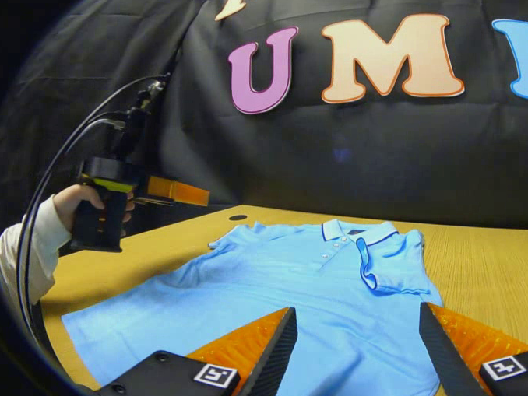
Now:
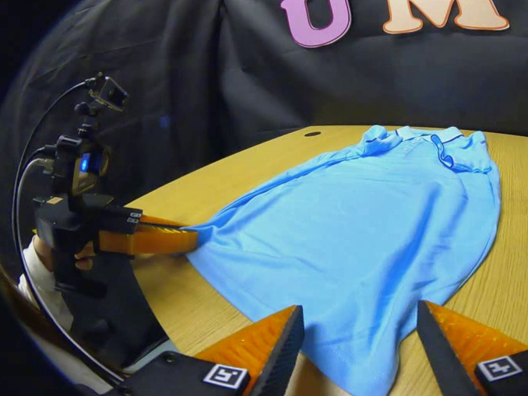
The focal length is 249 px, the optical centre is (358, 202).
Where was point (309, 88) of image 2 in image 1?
[239, 161]
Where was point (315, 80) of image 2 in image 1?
[246, 153]
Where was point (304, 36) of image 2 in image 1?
[243, 99]
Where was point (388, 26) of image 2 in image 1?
[327, 94]
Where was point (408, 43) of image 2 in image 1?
[347, 115]
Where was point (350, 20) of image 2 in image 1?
[289, 84]
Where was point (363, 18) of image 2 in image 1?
[304, 81]
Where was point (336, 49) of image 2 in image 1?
[272, 118]
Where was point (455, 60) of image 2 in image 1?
[398, 137]
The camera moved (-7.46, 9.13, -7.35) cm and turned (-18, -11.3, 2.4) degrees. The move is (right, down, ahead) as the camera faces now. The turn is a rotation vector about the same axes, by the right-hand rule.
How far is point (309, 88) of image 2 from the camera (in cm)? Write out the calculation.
Same point in image 1: (239, 161)
Lens distortion: too large to triangulate
Depth by eye ≈ 77.6 cm
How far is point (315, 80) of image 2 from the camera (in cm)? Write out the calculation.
Same point in image 1: (246, 153)
Lens distortion: too large to triangulate
Depth by eye ≈ 75.0 cm
